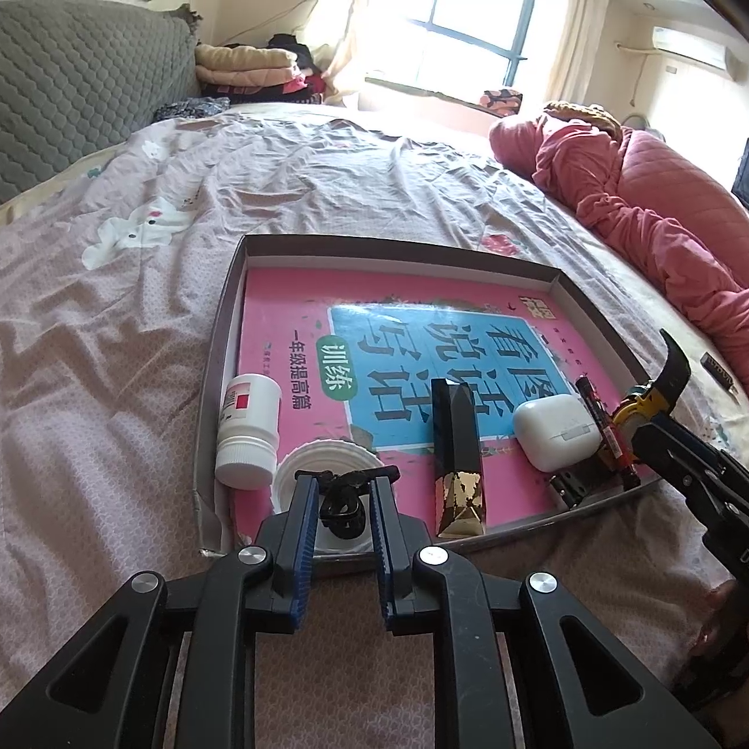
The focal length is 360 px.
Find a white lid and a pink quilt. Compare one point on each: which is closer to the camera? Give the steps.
White lid: pixel (245, 461), depth ≈ 12.8 cm
Pink quilt: pixel (581, 162), depth ≈ 60.0 cm
Compare the depths: 12.8 < 60.0
Closer: white lid
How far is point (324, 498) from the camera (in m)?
0.13
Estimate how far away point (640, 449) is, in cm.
13.8
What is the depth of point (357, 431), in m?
0.17
